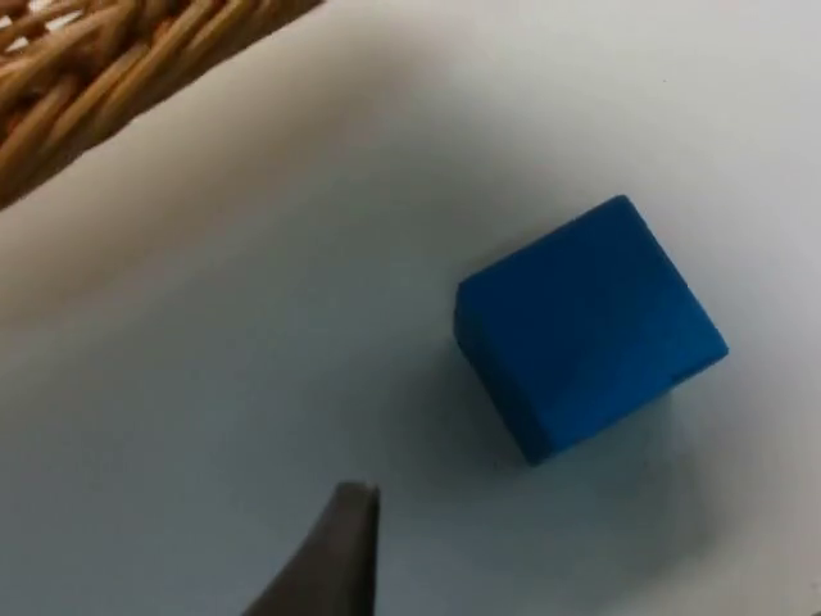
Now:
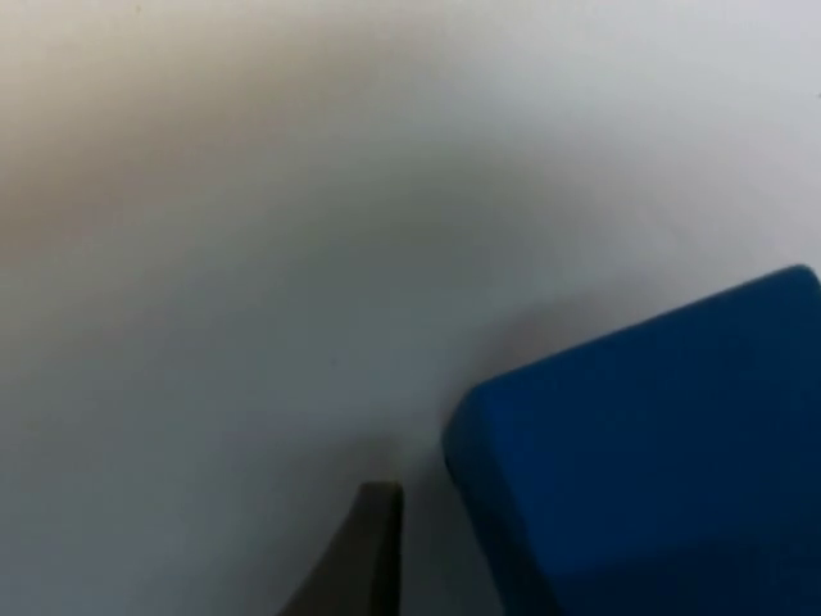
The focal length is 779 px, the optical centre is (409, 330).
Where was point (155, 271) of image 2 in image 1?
[267, 263]
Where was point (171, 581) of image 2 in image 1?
[309, 437]
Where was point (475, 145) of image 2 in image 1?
[449, 155]
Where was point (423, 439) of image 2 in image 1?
[443, 338]
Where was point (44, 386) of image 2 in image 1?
[215, 339]
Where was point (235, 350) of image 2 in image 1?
[322, 303]
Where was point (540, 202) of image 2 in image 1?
[495, 184]
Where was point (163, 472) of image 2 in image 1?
[294, 378]
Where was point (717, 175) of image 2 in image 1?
[605, 149]
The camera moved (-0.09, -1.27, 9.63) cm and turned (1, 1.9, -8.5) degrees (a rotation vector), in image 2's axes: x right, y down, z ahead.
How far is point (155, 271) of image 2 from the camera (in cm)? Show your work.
Same point in image 1: (267, 263)
Lens distortion: small
Corrected for the turn = (267, 263) rotated by (-1, -1.9, 8.5) degrees = (251, 254)
Disparity in x = 251 − 155 = 96 px
Pixels from centre = 251 − 409 = -158 px
Depth = (focal length × move right − pixels from centre × move ahead) / disparity = (779 × (-0.09) − (-158) × 9.63) / 96 = (-70.11 − (-1521.54)) / 96 = 1451.43 / 96 = 15.1 cm
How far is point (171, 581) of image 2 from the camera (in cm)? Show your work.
Same point in image 1: (309, 437)
Lens distortion: small
Corrected for the turn = (309, 437) rotated by (-1, -1.9, 8.5) degrees = (267, 433)
Disparity in y = 433 − 581 = -148 px
Pixels from centre = 433 − 330 = 103 px
Depth = (focal length × move down − pixels from centre × move ahead) / disparity = (779 × (-1.27) − 103 × 9.63) / (-148) = (-989.33 − 991.89) / (-148) = -1981.22 / (-148) = 13.4 cm
